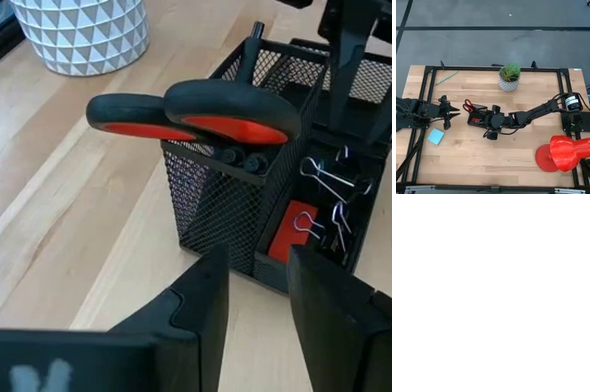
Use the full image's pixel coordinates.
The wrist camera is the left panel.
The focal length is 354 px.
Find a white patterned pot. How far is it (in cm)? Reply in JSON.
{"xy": [77, 34], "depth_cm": 33.5}
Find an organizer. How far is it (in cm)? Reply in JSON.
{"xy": [235, 207], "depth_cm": 17.2}
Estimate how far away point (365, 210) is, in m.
0.239
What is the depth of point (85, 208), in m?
0.264
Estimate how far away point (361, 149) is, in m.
0.269
